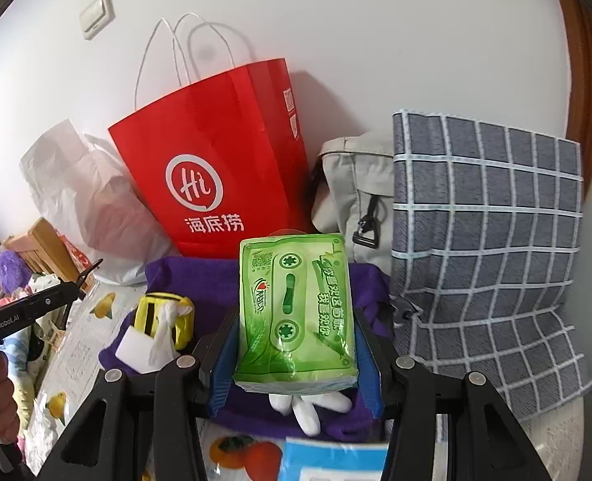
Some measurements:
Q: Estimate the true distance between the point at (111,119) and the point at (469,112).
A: About 628 mm.
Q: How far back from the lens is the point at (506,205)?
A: About 181 mm.
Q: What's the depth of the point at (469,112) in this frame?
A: About 268 mm.
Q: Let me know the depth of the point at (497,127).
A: About 171 mm.
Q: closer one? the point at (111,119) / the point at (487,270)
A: The point at (487,270).
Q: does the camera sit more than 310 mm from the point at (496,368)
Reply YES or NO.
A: NO.
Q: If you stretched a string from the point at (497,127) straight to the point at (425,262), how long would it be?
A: About 159 mm.
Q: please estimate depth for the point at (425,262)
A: About 210 mm.
